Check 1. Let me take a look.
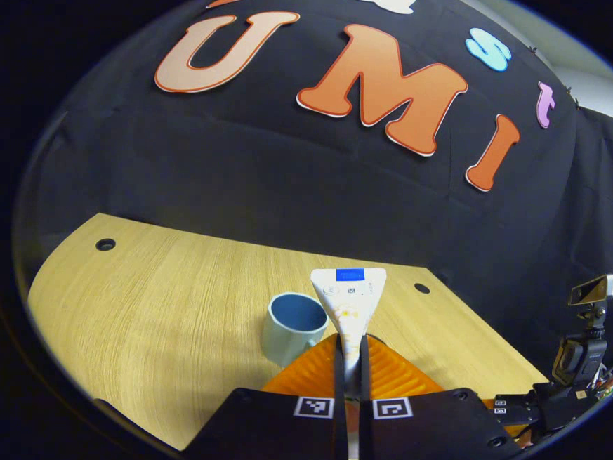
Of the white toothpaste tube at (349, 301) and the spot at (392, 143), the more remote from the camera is the spot at (392, 143).
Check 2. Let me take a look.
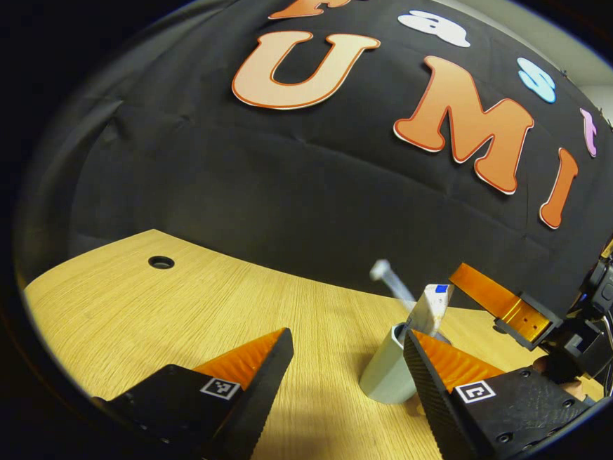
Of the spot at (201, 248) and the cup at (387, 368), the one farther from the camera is the spot at (201, 248).
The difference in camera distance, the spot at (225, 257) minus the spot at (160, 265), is 145mm.
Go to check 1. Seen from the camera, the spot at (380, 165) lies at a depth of 506mm.
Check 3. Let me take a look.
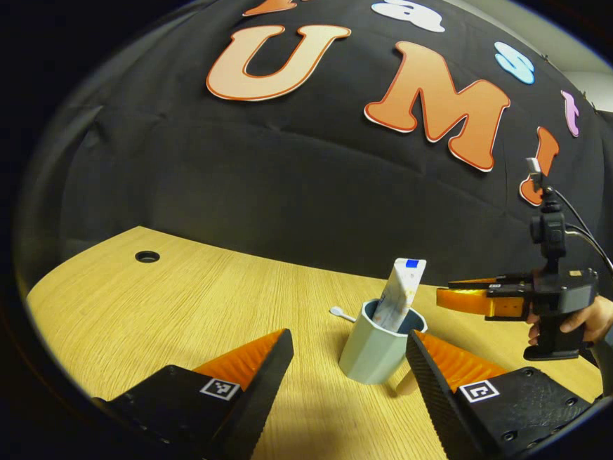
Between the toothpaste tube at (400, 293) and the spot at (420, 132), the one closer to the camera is the toothpaste tube at (400, 293).
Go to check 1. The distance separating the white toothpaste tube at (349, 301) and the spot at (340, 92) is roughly 484mm.
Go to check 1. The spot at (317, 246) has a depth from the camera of 617mm.
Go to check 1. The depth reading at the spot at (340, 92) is 402mm.
